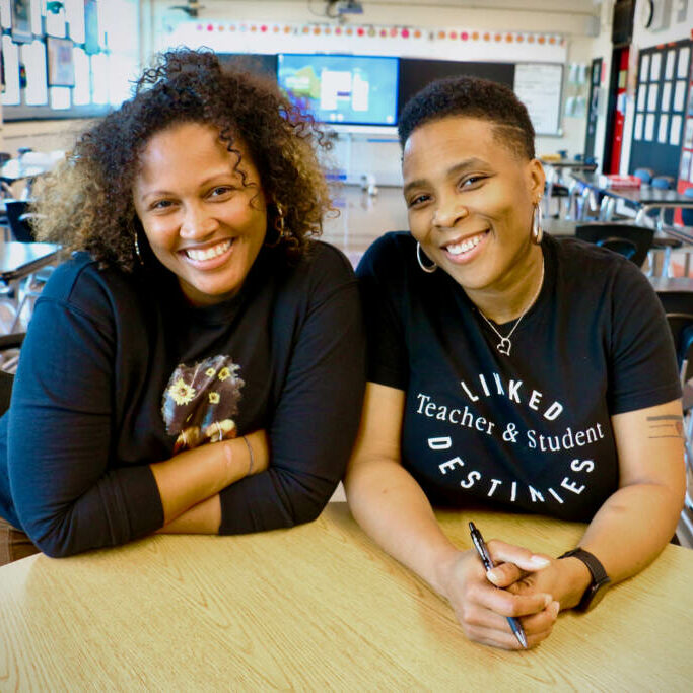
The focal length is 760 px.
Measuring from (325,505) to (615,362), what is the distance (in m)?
0.53

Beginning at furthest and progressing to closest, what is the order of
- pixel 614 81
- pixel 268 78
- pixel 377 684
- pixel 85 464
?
pixel 614 81, pixel 268 78, pixel 85 464, pixel 377 684

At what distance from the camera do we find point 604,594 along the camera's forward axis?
1038mm

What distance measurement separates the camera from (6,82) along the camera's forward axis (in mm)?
7848

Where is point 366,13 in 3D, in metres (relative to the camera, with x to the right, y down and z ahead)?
(0.32, -5.31, 12.20)

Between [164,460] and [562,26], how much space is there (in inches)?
506

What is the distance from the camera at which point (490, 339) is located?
1291 mm

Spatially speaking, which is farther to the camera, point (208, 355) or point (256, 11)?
point (256, 11)

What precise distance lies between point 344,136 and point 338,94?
2.17 feet

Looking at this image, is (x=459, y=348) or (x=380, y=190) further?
(x=380, y=190)

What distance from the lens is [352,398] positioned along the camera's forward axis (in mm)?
1273

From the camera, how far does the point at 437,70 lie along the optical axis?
12.4m

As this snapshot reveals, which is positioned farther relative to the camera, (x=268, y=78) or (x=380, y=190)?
(x=380, y=190)

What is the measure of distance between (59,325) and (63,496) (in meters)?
0.25

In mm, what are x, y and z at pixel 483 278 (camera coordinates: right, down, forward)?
(224, -111, 1249)

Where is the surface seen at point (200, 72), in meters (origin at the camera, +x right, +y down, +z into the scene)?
(-0.24, -0.44, 1.23)

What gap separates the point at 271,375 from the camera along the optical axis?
129 centimetres

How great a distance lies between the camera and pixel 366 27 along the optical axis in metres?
12.2

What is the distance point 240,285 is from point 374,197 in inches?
451

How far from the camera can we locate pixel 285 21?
12.2 metres

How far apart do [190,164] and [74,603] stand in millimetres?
647

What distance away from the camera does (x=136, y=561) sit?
111cm

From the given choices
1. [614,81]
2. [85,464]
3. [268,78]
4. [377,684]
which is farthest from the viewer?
[614,81]
